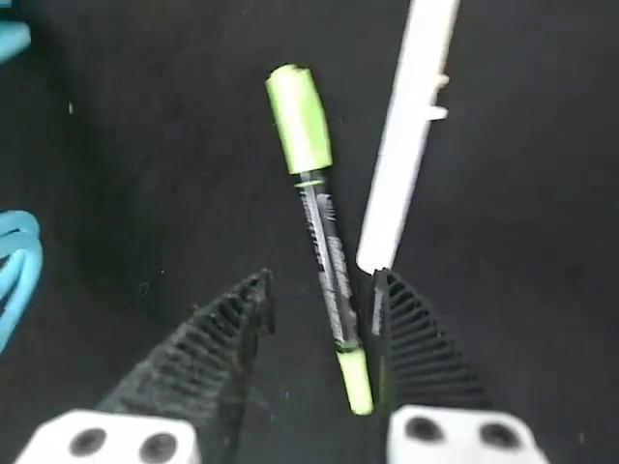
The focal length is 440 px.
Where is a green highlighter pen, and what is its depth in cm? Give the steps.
Position in the image: (319, 232)
Edge pixels: (285, 65), (369, 382)
Span in pixels = √((369 − 285)² + (382 − 65)²) = 328 px
True span ≈ 14.0 cm
Depth = focal length × true span ÷ span in pixels = 440 × 14.0 ÷ 328 = 18.8 cm
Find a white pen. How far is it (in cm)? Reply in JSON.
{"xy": [406, 134], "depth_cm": 18.2}
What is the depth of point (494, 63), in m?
0.18
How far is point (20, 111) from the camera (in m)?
0.19
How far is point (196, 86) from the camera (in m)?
0.19
